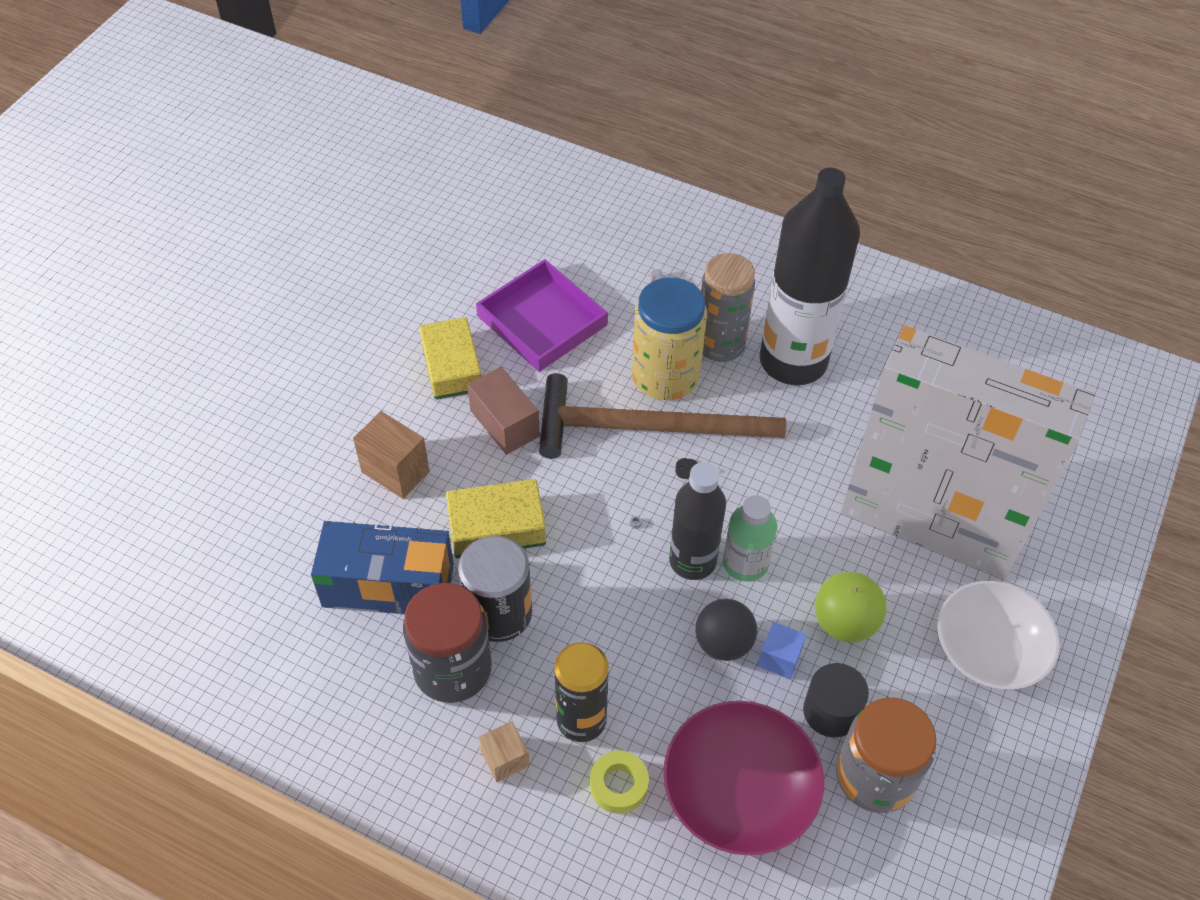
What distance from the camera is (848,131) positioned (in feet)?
10.169

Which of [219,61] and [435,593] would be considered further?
[219,61]

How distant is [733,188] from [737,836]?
1.936m

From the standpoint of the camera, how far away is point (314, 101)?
195.2 cm

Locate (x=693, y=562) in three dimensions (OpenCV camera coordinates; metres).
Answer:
(0.103, 0.125, 1.468)

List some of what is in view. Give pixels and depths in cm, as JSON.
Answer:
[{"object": "jar", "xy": [886, 755], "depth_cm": 127.0}, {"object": "box", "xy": [378, 565], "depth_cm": 142.1}]

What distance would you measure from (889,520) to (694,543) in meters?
0.245

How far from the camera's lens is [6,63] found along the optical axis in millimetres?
3204

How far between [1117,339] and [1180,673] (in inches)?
34.68

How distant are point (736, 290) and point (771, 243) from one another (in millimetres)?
259

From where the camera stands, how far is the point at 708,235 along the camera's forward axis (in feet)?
5.925

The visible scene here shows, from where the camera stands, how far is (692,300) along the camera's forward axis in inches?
61.06

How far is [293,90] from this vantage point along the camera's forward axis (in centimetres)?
196.5

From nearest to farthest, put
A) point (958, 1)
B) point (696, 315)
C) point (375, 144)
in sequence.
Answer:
point (696, 315)
point (375, 144)
point (958, 1)

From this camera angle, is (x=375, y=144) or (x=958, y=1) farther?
(x=958, y=1)

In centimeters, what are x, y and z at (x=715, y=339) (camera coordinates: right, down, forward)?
(14.3, -13.7, 164.0)

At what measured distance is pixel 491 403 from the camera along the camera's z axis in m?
1.572

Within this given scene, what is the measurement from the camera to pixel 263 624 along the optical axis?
1.463 metres
